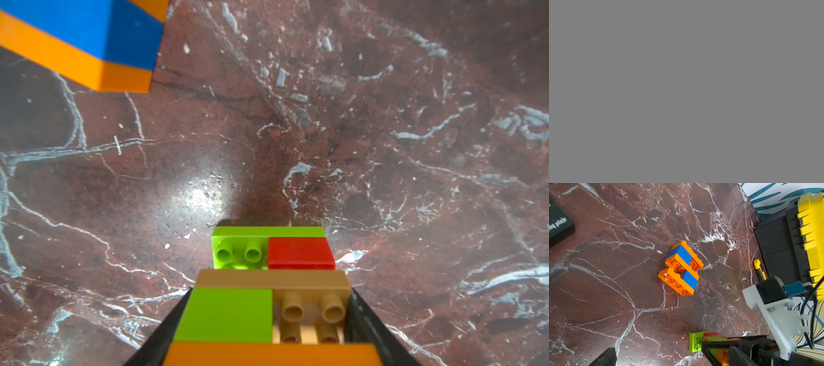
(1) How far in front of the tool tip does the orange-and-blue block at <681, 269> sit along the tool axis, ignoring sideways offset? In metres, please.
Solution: Along the tool axis, the orange-and-blue block at <681, 269> sits beyond the tool tip by 0.140 meters.
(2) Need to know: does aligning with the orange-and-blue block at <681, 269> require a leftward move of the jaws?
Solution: No
